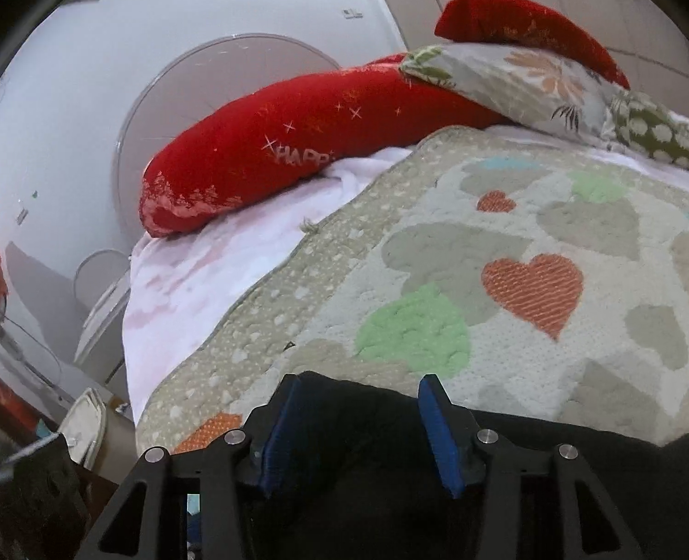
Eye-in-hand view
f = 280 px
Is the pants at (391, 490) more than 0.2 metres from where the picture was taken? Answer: no
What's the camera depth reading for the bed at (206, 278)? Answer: 0.460 metres
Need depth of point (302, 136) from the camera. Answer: 0.508 metres
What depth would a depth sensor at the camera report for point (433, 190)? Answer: 0.347 metres
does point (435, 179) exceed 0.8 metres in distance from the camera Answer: no
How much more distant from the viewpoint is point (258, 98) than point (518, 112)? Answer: 0.143 metres
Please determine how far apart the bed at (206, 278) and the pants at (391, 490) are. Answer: 0.450 metres
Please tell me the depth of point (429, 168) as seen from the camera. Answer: 0.389 metres
